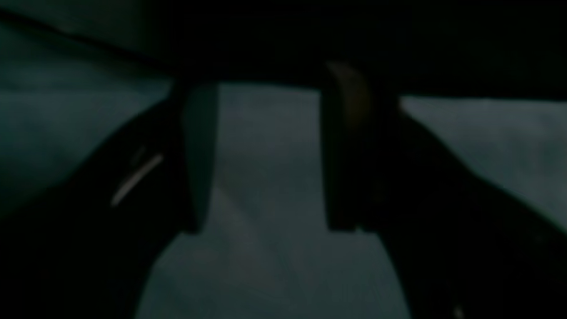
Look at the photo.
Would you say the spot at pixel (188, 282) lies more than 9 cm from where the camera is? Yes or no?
Yes
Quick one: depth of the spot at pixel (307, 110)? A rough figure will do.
Around 17 cm
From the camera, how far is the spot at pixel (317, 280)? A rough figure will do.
Around 17 cm
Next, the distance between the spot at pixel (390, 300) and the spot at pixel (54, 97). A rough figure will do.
Around 16 cm
